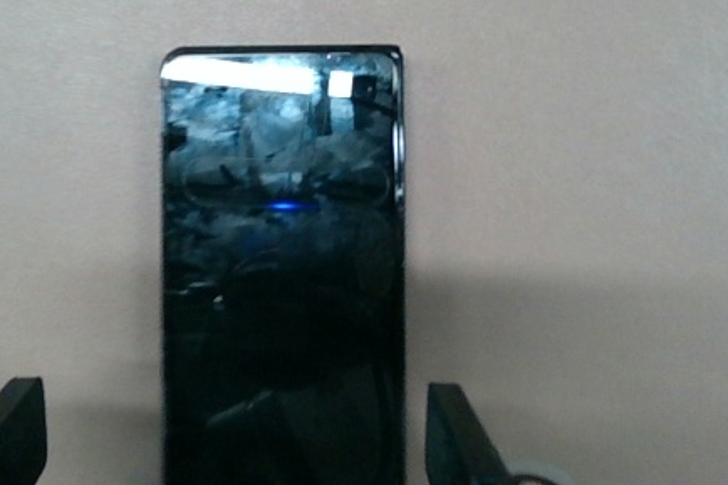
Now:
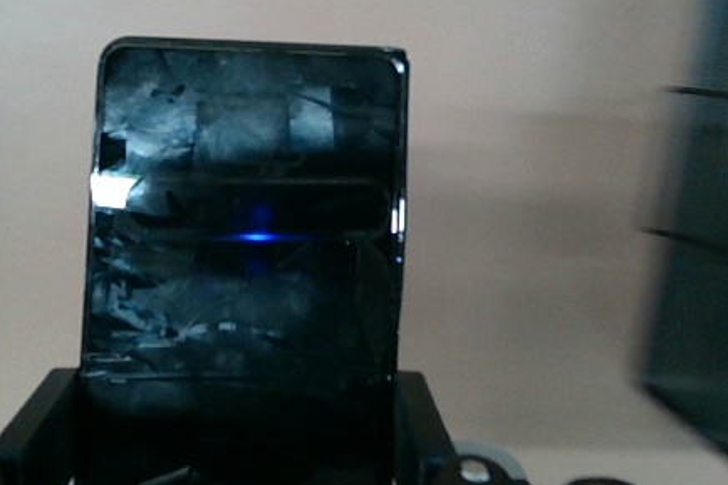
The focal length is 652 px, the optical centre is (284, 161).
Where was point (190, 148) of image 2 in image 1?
moved
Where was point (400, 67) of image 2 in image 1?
moved
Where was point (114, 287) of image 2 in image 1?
moved
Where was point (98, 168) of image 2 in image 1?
moved
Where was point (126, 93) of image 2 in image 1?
moved
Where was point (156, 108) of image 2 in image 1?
moved
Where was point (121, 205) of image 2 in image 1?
moved
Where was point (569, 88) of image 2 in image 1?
out of view
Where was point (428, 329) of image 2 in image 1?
out of view
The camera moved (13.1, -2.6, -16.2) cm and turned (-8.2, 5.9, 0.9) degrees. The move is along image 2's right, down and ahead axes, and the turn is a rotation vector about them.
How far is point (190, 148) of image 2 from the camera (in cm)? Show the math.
In image 1: it moved, so can't triangulate
Depth by eye: about 14.9 cm
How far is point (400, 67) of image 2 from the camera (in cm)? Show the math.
In image 1: it moved, so can't triangulate
Depth by eye: about 15.0 cm
